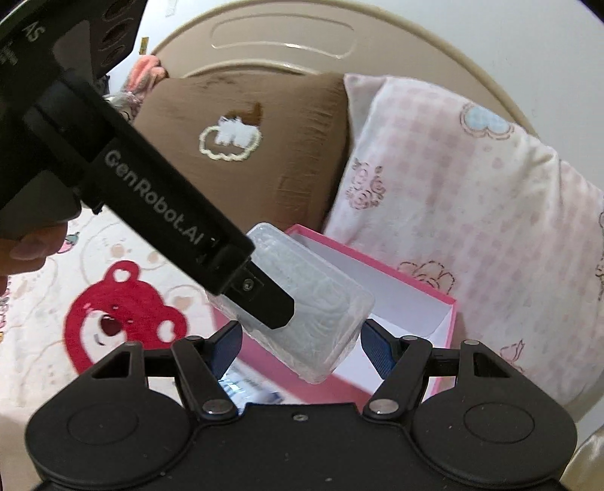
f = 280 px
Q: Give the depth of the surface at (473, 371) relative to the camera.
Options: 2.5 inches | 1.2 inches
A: 2.5 inches
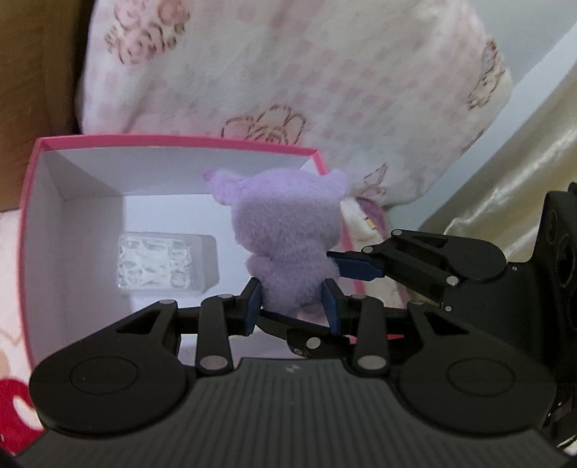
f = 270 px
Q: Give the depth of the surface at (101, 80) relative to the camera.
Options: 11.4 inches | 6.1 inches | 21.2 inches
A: 6.1 inches
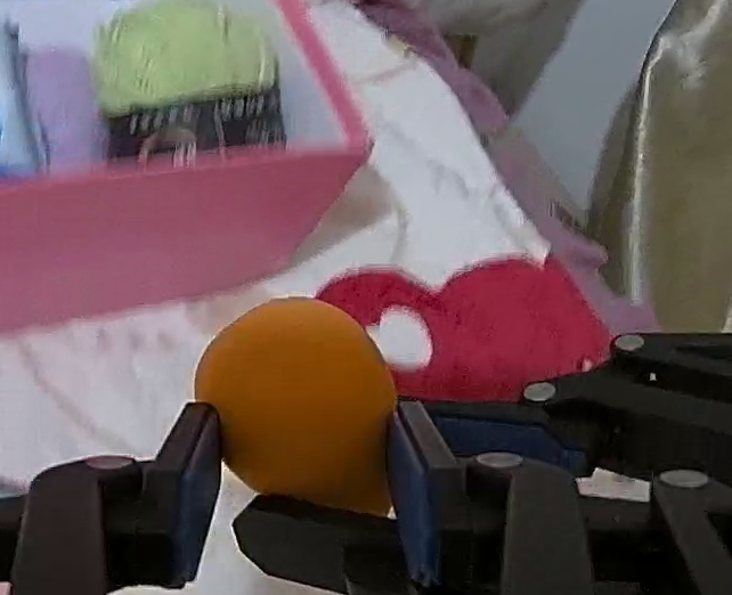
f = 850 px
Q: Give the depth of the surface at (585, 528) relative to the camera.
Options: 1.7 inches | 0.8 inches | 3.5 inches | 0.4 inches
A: 3.5 inches
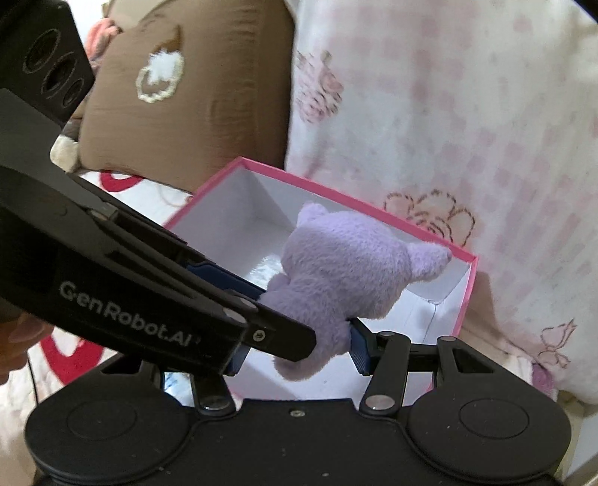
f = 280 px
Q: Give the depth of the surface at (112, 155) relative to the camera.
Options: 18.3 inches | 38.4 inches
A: 18.3 inches
